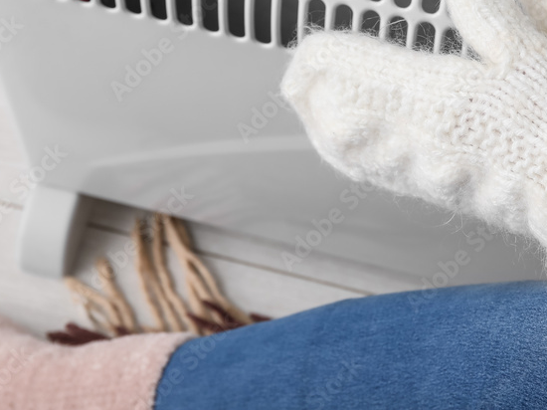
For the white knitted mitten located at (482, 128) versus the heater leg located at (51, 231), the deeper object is the heater leg.
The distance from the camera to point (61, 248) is 44.7 inches.
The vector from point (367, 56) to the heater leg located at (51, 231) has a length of 20.3 inches.
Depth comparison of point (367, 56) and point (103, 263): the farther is point (103, 263).
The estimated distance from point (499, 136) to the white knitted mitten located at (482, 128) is 0.4 inches.
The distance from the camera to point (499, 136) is 28.6 inches.
